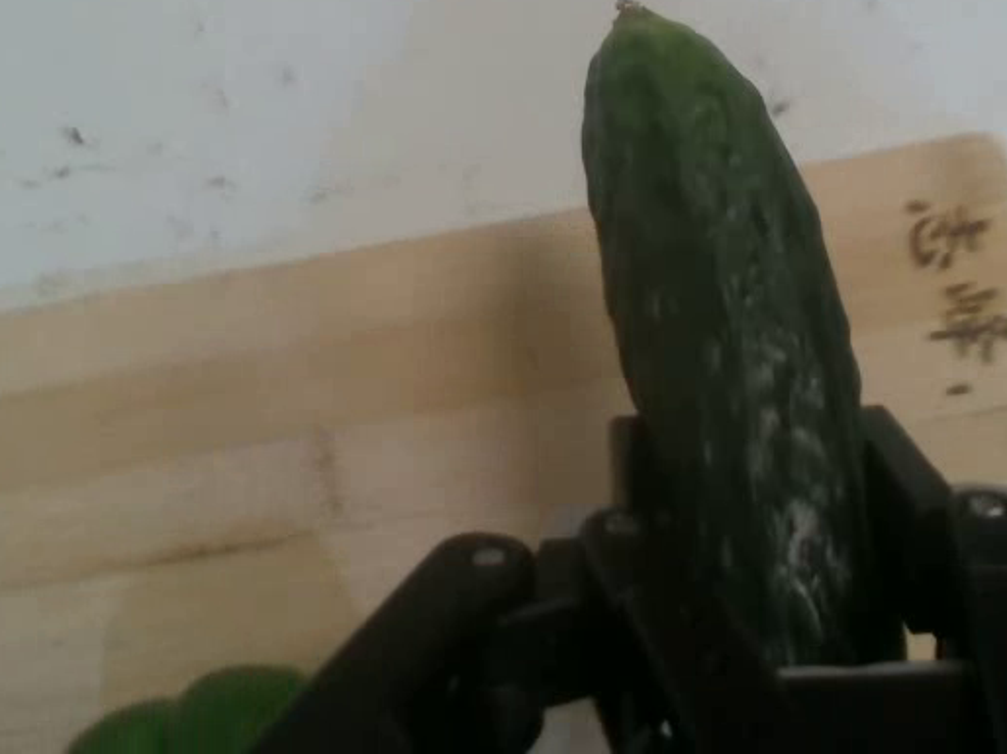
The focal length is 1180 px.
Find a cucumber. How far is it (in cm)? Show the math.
Position in the image: (741, 373)
Edges: (621, 363), (841, 308)
Span in the image = √((841 - 621)² + (363 - 308)²) = 227 px
True span ≈ 3.2 cm
Distance from the camera = focal length × true span / span in the image = 1180 × 3.2 / 227 = 16.6 cm
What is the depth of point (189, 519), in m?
0.29
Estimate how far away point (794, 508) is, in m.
0.15
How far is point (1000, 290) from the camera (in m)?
0.30
